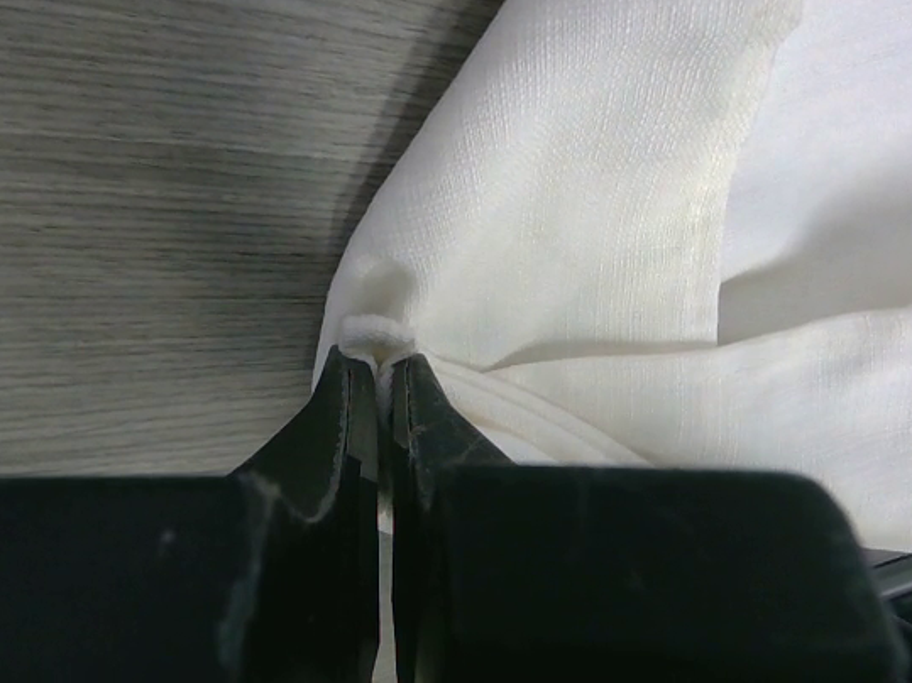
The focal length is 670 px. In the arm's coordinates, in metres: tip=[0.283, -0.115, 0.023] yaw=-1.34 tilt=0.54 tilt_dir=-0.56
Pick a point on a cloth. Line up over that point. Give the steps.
Cloth: at (650, 239)
Where the gripper would land: (362, 334)
Offset right in the image ~ 0.068 m
Offset up in the image ~ 0.020 m
Image right, in the arm's axes = (cos(yaw), sin(yaw)) = (cos(-1.34), sin(-1.34)) = (0.229, -0.973)
Image up, in the arm's axes = (-sin(yaw), cos(yaw)) = (0.973, 0.229)
Move = offset right * image right + offset up * image up = 0.068 * (0.229, -0.973) + 0.020 * (0.973, 0.229) = (0.035, -0.062) m
Target = tip + move = (0.283, -0.115) + (0.035, -0.062) = (0.318, -0.177) m
Length of the move = sqrt(0.035**2 + (-0.062)**2) = 0.071 m
Lined up to begin with (within 0.02 m)? 0.071 >= 0.02, so no
